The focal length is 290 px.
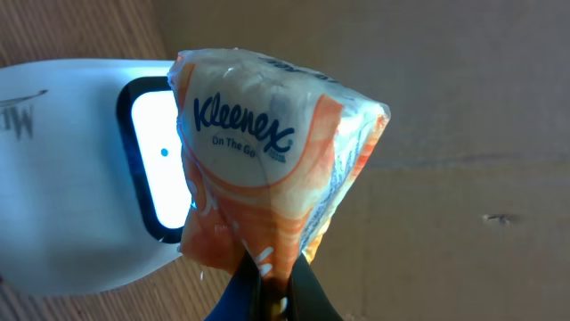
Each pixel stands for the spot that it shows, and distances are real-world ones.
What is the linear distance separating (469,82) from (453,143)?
40mm

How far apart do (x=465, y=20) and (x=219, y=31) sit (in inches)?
6.68

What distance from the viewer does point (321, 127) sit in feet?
0.233

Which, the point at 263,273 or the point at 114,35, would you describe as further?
the point at 114,35

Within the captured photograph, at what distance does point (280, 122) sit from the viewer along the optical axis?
0.071m

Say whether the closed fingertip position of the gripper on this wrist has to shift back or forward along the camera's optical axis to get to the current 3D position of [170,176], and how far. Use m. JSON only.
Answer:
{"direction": "forward", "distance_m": 0.033}

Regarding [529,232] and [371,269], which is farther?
[371,269]

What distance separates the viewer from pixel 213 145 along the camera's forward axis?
79mm

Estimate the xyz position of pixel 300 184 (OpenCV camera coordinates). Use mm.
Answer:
(5, 6, 73)

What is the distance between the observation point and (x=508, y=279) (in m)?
0.205

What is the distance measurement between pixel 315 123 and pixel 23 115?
106mm

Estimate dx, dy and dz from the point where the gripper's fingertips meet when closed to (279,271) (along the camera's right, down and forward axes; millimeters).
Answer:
(-1, -6, -19)

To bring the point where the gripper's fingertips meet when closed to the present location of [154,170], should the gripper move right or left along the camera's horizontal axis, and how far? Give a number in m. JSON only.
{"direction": "left", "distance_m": 0.054}

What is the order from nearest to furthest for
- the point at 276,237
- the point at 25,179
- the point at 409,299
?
the point at 276,237
the point at 25,179
the point at 409,299

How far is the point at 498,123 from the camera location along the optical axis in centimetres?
18.1

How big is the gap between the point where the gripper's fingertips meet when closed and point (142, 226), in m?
0.061

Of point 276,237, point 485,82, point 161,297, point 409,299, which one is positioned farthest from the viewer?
point 409,299

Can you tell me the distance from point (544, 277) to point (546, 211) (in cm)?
5.0

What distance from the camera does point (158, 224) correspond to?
12.0cm

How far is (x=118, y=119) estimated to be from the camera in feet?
0.364

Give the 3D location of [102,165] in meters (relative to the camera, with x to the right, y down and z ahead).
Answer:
(-0.068, 0.002, 0.109)

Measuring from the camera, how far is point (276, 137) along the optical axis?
0.072 metres

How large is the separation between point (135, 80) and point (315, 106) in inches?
3.30

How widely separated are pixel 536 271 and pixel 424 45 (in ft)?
0.568

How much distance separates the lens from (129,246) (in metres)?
0.115

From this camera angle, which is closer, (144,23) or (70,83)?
(70,83)

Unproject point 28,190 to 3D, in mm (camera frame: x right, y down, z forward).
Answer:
(-93, 11, 104)
